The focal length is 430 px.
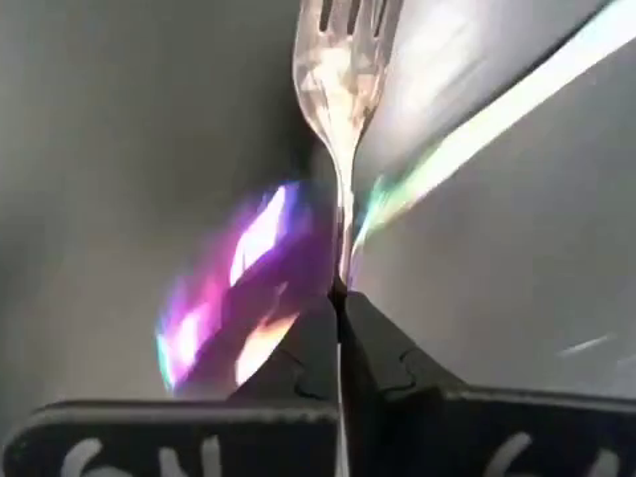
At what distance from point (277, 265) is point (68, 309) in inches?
2.86

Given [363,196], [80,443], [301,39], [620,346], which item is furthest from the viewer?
[620,346]

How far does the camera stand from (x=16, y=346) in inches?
5.50

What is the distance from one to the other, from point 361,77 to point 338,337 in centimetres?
6.4

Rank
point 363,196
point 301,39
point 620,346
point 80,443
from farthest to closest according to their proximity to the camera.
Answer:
point 620,346 > point 363,196 > point 301,39 > point 80,443

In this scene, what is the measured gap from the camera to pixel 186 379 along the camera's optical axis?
0.133 m

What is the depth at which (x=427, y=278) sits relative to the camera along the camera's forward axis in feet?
0.461

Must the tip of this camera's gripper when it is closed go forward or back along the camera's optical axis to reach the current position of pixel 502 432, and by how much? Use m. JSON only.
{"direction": "back", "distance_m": 0.073}

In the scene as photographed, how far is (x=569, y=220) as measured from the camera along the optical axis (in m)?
0.137

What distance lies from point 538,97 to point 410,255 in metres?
0.056

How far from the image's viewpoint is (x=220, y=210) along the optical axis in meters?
0.129

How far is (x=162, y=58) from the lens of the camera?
115 millimetres

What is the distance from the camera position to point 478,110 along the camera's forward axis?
0.125 m

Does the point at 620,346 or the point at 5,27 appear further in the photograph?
the point at 620,346

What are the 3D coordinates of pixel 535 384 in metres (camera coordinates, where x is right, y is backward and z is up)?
(0.076, -0.157, -0.052)

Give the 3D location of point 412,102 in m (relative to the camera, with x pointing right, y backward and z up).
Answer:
(0.026, -0.123, 0.038)

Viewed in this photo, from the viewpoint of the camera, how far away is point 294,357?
7.1 cm

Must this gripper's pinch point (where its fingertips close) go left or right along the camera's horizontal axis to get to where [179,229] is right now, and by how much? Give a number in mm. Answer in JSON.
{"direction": "left", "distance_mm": 45}

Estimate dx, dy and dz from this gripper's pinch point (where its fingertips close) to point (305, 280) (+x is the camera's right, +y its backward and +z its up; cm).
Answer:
(-0.6, -2.1, 0.7)

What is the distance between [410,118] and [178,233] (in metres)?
0.077

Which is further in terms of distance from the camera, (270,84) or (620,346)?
(620,346)

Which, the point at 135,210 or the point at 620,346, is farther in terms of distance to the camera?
the point at 620,346

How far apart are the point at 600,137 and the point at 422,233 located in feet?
0.186

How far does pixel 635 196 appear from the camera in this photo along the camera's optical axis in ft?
0.446

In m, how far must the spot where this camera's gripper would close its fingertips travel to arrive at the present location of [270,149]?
0.050

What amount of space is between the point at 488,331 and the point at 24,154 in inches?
6.16

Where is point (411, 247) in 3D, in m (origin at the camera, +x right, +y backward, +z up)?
(0.029, -0.137, -0.003)
